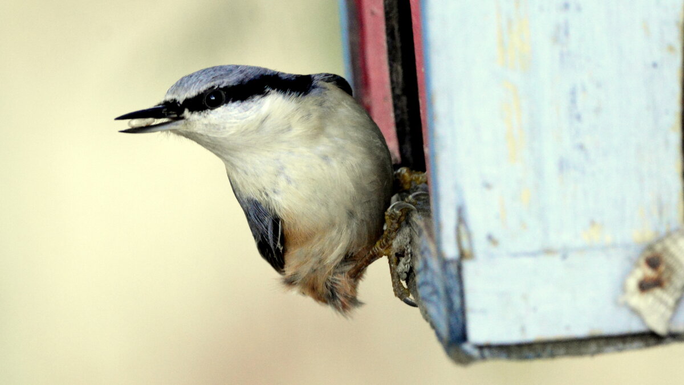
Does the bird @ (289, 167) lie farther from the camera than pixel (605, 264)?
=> yes
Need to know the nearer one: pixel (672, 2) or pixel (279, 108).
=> pixel (672, 2)
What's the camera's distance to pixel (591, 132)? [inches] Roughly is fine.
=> ~9 inches
